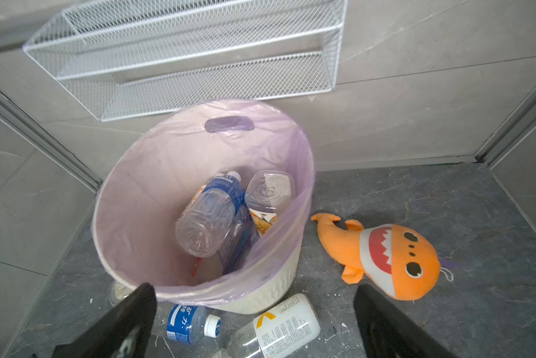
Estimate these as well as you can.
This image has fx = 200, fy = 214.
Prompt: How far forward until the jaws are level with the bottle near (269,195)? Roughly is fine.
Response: 7 inches.

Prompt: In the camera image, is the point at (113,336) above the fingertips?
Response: No.

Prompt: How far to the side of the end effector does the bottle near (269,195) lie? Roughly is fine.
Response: Right: 1 inch.

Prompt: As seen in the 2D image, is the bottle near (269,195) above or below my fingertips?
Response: The bottle near (269,195) appears above the fingertips in the 2D image.

